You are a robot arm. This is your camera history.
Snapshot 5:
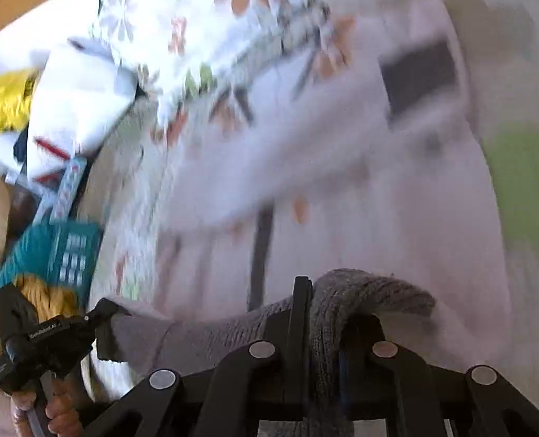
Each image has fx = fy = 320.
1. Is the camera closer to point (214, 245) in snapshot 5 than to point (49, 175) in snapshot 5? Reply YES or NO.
YES
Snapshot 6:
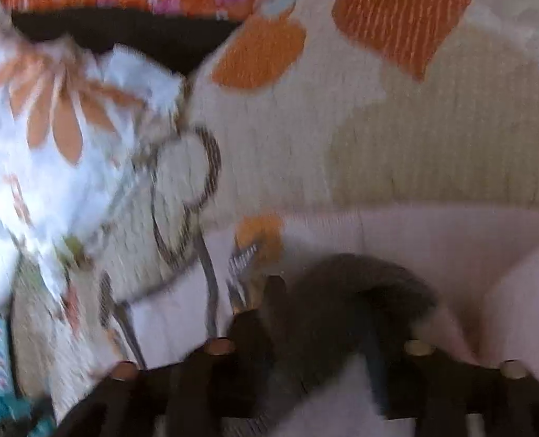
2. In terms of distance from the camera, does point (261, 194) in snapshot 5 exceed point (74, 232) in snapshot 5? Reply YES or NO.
NO
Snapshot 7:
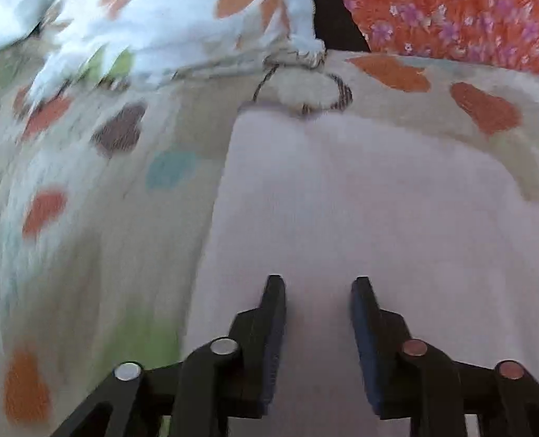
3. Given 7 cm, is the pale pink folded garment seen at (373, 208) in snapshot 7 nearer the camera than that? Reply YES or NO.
NO
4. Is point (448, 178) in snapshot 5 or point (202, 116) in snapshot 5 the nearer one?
point (448, 178) in snapshot 5
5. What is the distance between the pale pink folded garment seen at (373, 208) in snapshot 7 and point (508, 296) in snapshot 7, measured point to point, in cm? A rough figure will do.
~9 cm
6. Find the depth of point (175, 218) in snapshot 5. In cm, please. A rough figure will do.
~50 cm
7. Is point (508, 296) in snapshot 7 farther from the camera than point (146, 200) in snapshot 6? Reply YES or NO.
NO
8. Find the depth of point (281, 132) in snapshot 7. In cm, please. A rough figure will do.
~22 cm
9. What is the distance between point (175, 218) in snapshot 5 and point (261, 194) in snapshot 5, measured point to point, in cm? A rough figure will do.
~20 cm
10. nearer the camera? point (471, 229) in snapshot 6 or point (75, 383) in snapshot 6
point (471, 229) in snapshot 6
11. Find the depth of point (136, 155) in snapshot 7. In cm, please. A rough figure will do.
~28 cm
